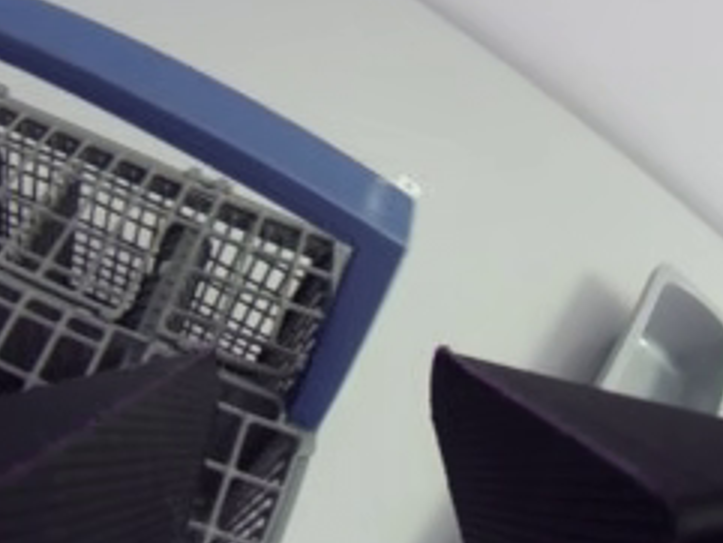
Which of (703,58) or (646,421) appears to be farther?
(703,58)

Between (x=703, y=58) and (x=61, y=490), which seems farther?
(x=703, y=58)

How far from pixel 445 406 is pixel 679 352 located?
1.371 ft

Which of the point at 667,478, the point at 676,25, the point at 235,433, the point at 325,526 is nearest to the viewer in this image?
the point at 667,478

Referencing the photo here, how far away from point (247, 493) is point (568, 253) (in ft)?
1.256

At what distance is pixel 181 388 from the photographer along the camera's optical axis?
0.104 metres

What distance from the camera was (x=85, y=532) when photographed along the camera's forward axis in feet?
0.233

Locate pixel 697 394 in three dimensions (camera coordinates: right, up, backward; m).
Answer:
(0.233, -0.091, -0.431)

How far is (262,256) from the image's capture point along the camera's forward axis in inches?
9.80

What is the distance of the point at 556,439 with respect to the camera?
0.077m

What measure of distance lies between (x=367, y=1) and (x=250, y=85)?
219 millimetres

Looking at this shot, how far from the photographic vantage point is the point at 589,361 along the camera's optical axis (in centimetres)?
45.3

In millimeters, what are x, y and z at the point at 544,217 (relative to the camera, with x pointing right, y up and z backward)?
(147, 41, -534)

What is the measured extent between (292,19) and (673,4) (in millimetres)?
362

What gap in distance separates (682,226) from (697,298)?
0.638 ft

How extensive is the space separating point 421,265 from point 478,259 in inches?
1.97

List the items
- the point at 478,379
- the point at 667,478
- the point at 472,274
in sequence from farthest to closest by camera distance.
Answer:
the point at 472,274, the point at 478,379, the point at 667,478

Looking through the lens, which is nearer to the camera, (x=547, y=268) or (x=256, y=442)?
(x=256, y=442)

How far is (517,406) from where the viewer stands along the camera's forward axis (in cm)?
8.9

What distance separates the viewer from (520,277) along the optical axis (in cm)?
47.9

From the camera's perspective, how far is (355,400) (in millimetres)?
366

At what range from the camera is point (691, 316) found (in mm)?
455

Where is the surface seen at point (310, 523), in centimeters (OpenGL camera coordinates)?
(-2.3, -12.2, -31.2)
